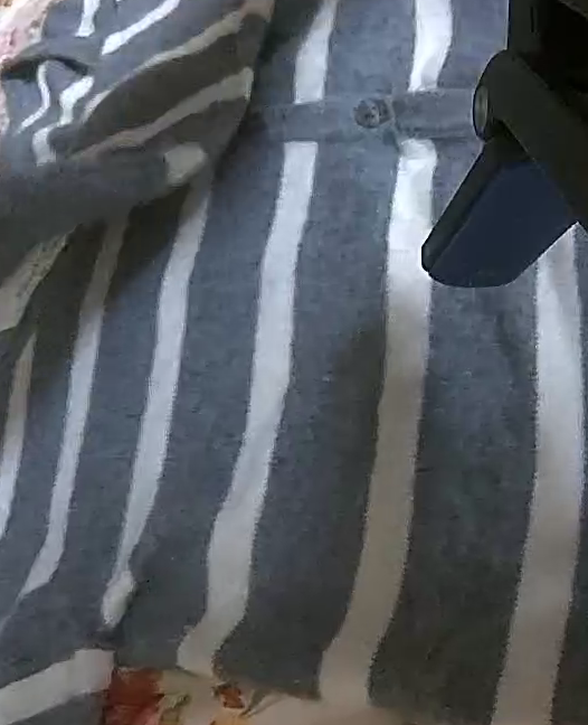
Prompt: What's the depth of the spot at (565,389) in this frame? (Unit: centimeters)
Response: Close to 17.4 cm.

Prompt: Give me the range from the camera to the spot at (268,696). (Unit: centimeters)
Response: Close to 18.8 cm.

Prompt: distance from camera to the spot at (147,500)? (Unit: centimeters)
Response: The spot at (147,500) sits about 22.2 cm away.

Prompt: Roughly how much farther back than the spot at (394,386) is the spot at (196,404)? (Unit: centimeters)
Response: It's 3.1 cm deeper.

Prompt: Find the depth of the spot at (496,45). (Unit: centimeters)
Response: 21.2 cm from the camera.

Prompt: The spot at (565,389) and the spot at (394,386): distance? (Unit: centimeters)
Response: About 4.1 cm.

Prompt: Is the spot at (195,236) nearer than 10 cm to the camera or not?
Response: no

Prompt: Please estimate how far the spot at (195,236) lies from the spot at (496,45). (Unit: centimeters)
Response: Around 10.6 cm, point to point.

